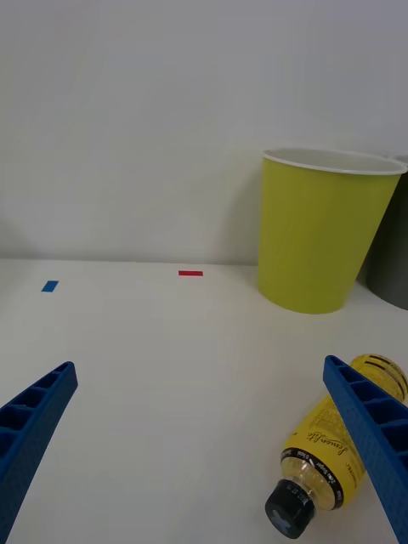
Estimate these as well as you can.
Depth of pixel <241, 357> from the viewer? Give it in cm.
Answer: about 43.7 centimeters
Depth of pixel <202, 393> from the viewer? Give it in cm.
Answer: about 37.6 centimeters
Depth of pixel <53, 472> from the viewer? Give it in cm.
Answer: about 29.0 centimeters
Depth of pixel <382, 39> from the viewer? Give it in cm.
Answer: about 50.7 centimeters
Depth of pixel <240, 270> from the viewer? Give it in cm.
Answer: about 66.0 centimeters
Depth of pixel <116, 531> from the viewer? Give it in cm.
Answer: about 25.4 centimeters
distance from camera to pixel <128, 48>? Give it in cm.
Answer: about 49.8 centimeters
